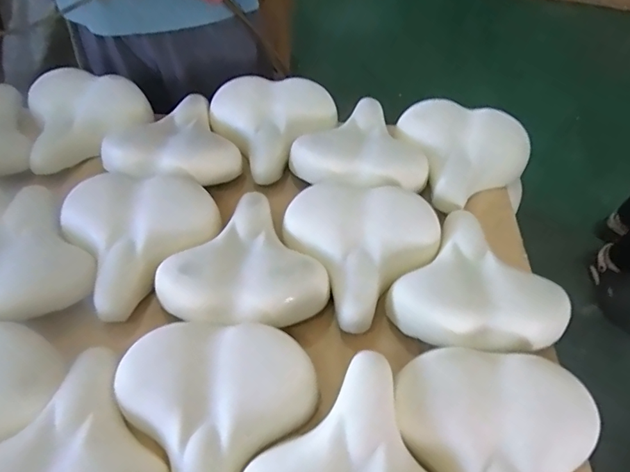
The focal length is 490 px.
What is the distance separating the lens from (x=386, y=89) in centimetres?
237.2

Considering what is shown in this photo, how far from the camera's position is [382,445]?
20.92 inches

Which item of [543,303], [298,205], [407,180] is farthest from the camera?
[407,180]

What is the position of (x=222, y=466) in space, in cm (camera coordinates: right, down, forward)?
(-10.6, 26.4, 55.5)

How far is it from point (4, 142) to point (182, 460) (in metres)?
0.761

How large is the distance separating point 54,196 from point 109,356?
1.183 ft

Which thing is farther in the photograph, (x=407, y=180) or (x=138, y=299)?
(x=407, y=180)

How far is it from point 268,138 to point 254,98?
8.5cm

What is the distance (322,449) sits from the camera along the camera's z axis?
0.539 m

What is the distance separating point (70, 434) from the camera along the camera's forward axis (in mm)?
561

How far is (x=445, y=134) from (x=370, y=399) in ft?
1.906

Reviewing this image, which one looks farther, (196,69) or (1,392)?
(196,69)

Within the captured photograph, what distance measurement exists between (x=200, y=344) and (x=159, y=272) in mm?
150

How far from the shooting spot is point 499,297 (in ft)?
2.177

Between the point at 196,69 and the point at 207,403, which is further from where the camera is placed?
the point at 196,69

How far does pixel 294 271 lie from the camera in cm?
67.9

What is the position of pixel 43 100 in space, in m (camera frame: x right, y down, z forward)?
(-0.527, -0.264, 0.942)

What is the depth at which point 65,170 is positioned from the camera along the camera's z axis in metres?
0.923

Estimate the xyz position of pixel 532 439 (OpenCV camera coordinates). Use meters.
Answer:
(0.251, 0.235, 0.560)

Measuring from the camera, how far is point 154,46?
40.26 inches

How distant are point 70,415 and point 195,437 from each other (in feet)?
0.493

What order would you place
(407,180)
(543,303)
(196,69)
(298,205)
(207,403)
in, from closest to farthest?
(207,403) < (543,303) < (298,205) < (407,180) < (196,69)

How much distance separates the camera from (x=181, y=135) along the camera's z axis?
897 millimetres
